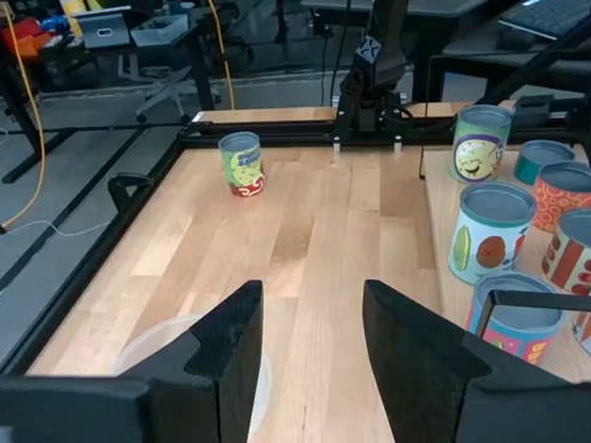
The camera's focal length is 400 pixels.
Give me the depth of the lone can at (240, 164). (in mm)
612mm.
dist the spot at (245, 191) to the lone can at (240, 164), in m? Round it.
0.05m.
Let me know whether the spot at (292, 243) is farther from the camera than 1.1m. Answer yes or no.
No.
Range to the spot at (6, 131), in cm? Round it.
313cm.
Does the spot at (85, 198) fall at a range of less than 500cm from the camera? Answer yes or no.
Yes.
